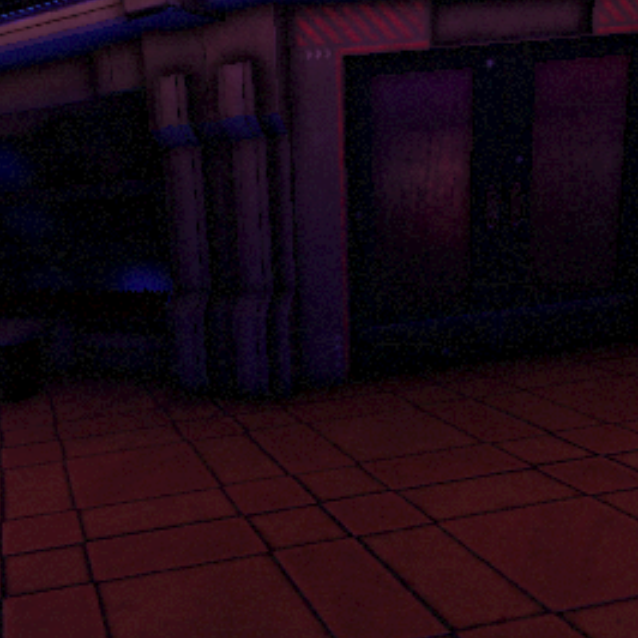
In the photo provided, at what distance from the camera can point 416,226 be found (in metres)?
6.84

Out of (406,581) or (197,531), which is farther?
(197,531)

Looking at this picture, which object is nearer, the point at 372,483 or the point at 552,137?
the point at 372,483

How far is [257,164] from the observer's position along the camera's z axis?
612 cm

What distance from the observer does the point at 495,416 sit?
18.9 feet

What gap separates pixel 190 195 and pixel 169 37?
1.22 meters

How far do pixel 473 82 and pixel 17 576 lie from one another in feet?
17.3

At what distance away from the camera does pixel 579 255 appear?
7.49 m

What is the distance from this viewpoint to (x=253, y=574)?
354cm

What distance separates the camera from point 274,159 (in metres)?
6.17

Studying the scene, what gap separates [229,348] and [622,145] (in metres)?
3.76

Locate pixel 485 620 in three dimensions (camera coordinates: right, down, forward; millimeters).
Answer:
(637, 1232, 3236)

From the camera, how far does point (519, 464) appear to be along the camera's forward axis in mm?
4886

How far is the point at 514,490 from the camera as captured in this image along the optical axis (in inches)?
177

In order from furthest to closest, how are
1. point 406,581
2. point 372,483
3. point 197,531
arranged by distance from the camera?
point 372,483 > point 197,531 > point 406,581

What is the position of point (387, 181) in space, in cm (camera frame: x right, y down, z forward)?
(47, -108, 667)

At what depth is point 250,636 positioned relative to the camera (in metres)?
3.05

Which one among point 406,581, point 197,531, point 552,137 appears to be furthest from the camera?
point 552,137

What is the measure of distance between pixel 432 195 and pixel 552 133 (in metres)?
1.14

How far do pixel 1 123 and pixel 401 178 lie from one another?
3.93m

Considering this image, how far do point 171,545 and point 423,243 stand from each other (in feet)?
12.7

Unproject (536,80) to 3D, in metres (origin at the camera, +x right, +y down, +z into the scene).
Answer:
(1.63, -1.88, 7.03)
